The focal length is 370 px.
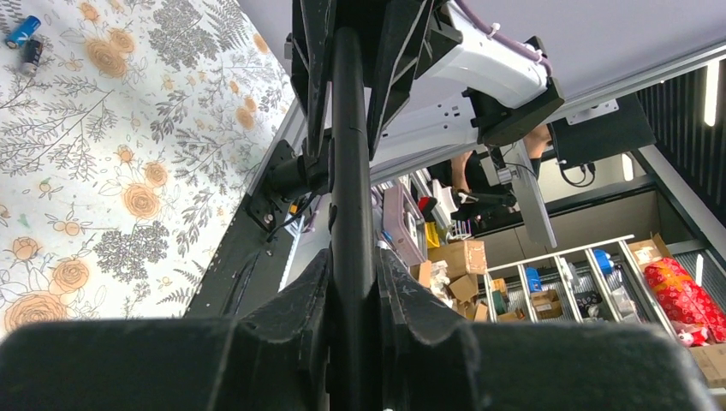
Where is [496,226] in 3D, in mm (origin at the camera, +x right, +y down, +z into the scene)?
(1780, 232, 4985)

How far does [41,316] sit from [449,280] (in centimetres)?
331.2

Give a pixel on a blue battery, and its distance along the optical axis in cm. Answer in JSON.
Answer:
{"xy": [23, 31], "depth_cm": 34.3}

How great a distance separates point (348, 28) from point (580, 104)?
0.807 metres

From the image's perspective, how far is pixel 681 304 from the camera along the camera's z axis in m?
3.187

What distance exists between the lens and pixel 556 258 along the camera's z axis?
3929 mm

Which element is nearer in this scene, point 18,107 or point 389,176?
point 18,107

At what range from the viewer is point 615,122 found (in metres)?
0.889

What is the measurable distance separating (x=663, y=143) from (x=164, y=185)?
5.238 m

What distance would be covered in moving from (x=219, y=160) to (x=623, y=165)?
5.467 m

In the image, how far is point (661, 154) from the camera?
167.83 inches

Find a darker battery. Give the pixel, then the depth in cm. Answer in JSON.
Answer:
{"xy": [32, 53], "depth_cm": 34.4}

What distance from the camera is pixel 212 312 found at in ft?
1.447

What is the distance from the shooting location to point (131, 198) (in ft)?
1.292

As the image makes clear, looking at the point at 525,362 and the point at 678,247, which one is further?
the point at 678,247

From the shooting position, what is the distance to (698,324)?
3064 mm

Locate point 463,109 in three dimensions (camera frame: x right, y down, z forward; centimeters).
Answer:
(13.7, -13.9, 51.1)

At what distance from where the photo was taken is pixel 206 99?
21.62 inches

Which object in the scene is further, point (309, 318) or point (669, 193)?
point (669, 193)
